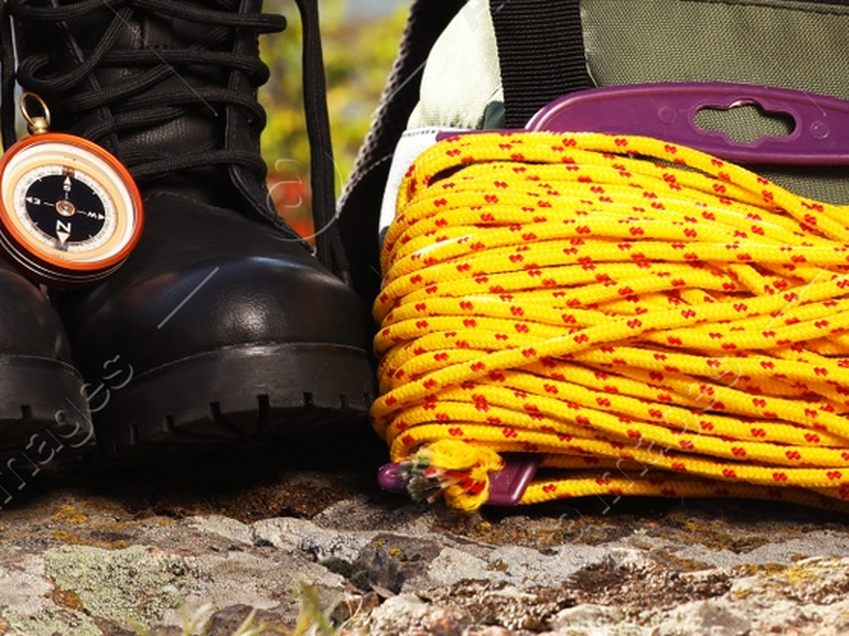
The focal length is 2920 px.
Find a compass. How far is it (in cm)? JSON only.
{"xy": [61, 203], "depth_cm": 106.8}
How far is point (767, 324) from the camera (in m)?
1.02
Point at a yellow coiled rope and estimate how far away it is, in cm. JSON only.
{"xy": [706, 337], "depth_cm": 101.8}
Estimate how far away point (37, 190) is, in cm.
106.7
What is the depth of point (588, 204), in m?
1.05
